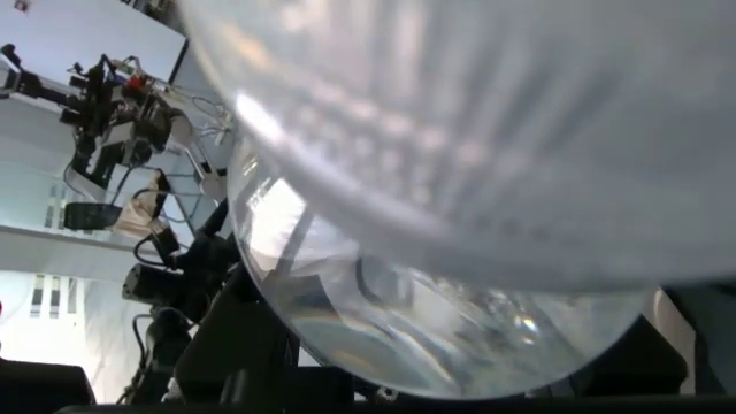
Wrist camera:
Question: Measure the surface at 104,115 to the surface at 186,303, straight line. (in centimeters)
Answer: It comes to 125.4 centimeters.

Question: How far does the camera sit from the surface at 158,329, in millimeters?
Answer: 565 millimeters.

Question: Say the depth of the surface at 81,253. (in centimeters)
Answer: I'd say 223.4 centimeters.

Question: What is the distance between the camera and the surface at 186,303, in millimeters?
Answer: Approximately 571 millimeters.

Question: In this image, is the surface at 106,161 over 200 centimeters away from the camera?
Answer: No.

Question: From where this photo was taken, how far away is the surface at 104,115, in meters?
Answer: It's 1.447 meters away.

